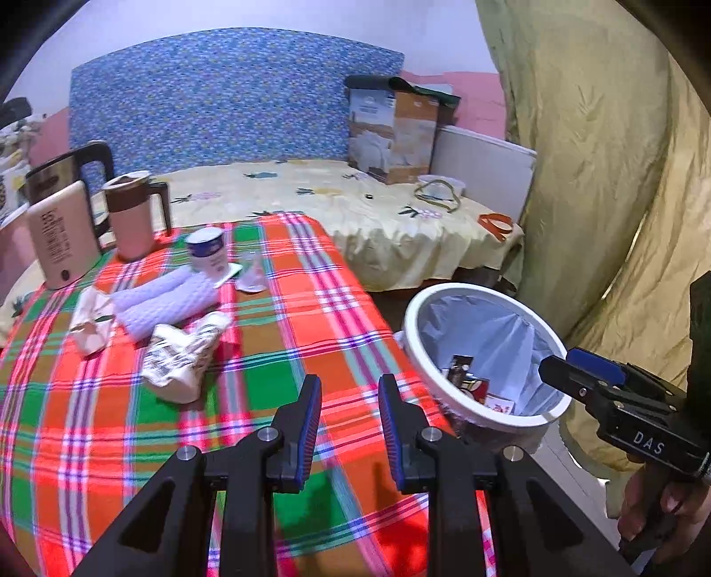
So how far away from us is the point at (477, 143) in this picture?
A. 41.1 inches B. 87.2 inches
A
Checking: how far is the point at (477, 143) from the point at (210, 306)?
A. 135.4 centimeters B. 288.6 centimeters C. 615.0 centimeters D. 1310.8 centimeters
A
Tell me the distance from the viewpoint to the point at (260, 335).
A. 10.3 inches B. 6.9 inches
A
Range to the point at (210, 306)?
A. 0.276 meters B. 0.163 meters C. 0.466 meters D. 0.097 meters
A
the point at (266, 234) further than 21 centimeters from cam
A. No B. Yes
B
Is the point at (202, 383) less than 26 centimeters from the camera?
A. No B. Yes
B
